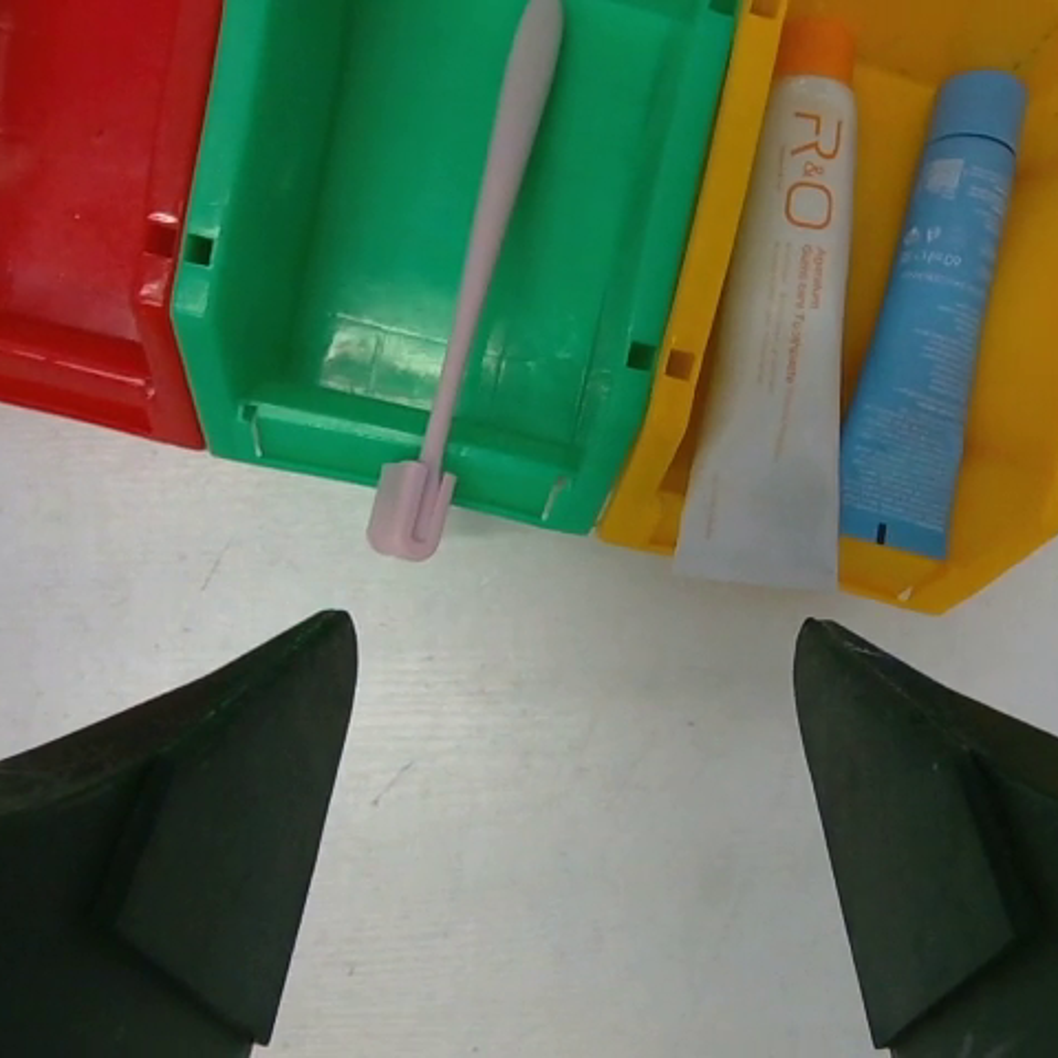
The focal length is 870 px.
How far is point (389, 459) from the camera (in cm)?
25.5
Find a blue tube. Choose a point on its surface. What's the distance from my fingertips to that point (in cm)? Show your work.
Where the fingertips would meet: at (571, 635), depth ≈ 14.9 cm
Blue tube: at (904, 435), depth ≈ 25.9 cm
Ahead = object depth - fingertip depth = 25.9 - 14.9 = 11.0 cm
Right of the fingertips ≈ 9.7 cm
Down from the fingertips ≈ -4.6 cm
Straight-line distance = sqrt(ahead^2 + right^2 + down^2) = sqrt(11.0^2 + 9.7^2 + (-4.6)^2) = 15.4 cm
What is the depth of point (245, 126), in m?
0.204
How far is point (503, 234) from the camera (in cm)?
25.5
